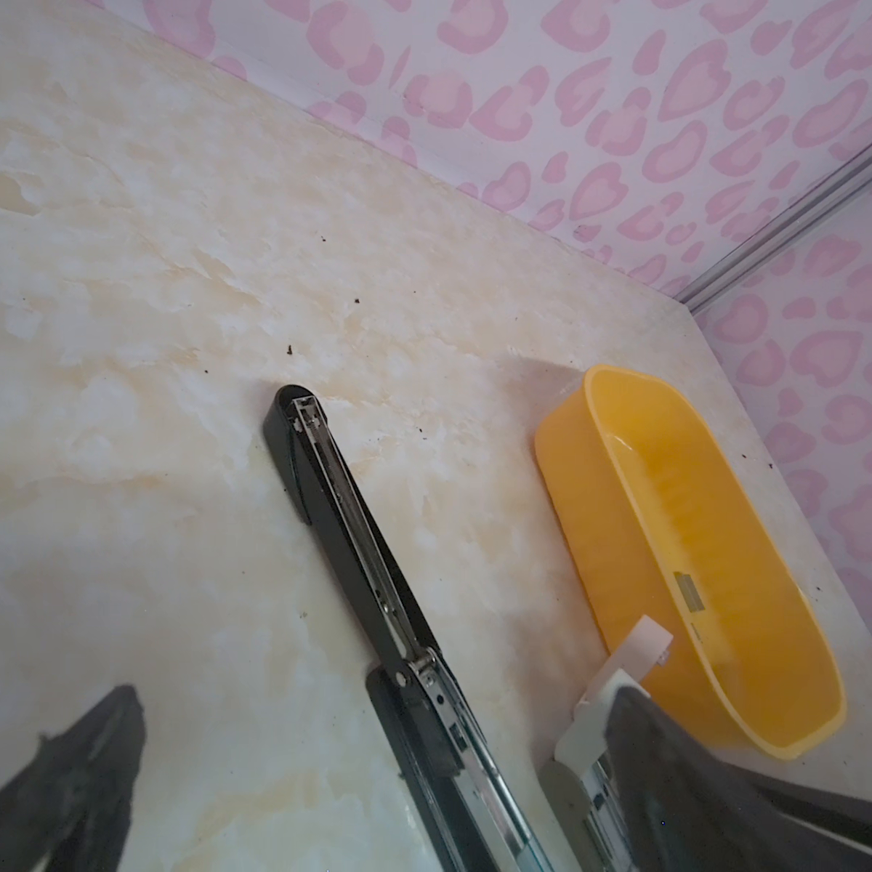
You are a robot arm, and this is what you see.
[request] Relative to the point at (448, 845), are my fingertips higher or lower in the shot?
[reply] Higher.
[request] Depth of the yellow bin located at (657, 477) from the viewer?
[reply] Around 44.2 cm.
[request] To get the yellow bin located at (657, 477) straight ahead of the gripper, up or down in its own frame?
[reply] Down.
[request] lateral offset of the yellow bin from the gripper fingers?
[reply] 26.5 cm to the right.
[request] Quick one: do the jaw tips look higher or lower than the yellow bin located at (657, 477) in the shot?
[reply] Lower.
